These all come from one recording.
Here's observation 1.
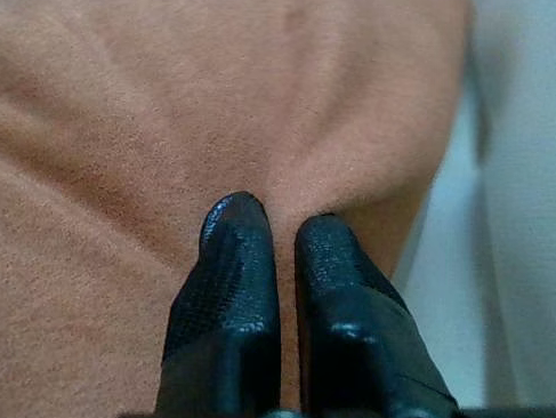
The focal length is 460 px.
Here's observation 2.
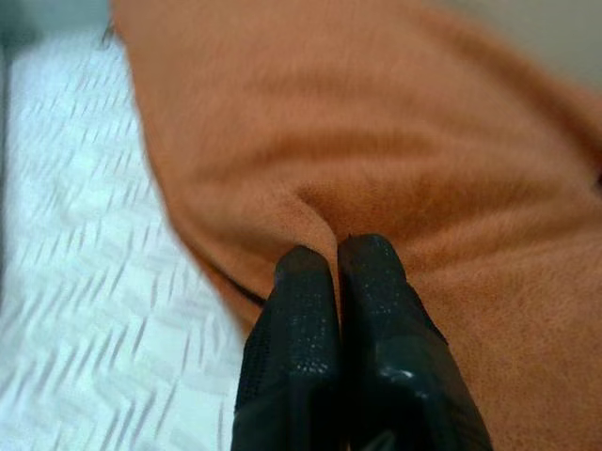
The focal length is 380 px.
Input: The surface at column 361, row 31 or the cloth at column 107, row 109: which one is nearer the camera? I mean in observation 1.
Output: cloth at column 107, row 109
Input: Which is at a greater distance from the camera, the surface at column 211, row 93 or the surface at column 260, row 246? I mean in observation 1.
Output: surface at column 211, row 93
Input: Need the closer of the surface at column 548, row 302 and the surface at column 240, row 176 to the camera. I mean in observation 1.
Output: surface at column 240, row 176
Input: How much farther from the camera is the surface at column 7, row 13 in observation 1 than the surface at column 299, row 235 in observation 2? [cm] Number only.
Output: 2.4
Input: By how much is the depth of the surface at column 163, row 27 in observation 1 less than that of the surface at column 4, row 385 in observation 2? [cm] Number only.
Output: 18.8
